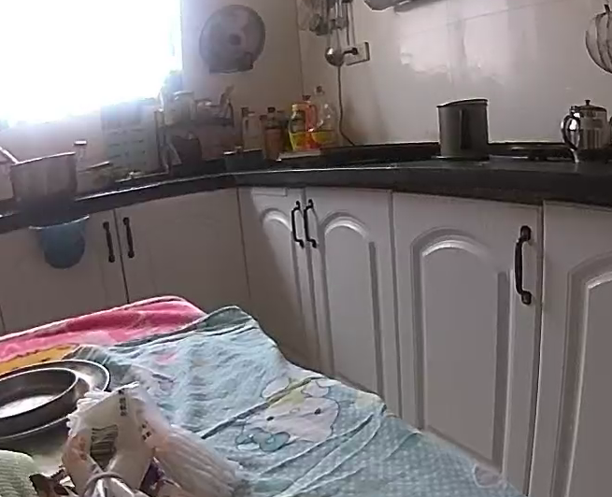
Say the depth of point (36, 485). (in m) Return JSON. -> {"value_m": 0.29}
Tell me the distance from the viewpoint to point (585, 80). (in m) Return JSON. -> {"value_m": 1.31}
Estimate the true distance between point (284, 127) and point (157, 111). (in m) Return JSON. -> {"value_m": 0.53}
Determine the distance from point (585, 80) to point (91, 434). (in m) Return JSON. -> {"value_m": 1.41}
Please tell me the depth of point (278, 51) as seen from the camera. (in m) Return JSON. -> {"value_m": 2.48}
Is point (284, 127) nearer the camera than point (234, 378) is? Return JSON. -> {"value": false}
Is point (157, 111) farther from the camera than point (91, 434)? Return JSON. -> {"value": true}
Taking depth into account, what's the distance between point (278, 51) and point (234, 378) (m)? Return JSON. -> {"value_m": 2.16}
